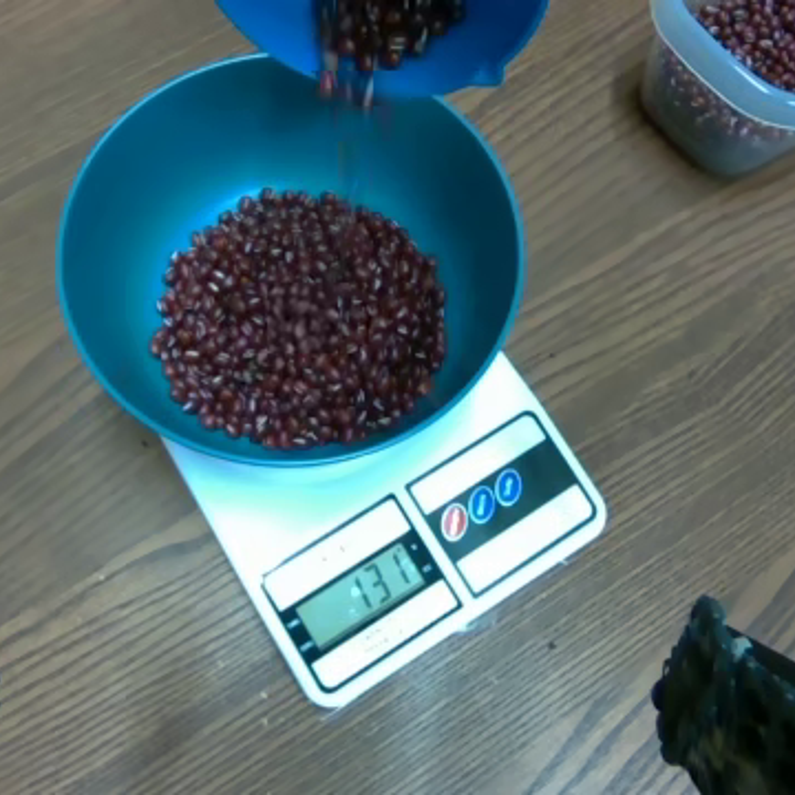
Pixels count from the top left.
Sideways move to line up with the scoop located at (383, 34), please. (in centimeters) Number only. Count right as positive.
1.3
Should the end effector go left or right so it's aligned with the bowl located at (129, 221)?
left
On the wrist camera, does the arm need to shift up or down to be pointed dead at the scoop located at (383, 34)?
up
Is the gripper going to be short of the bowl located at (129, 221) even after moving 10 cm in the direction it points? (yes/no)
Yes
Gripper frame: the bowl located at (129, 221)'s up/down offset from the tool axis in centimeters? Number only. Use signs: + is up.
0.8
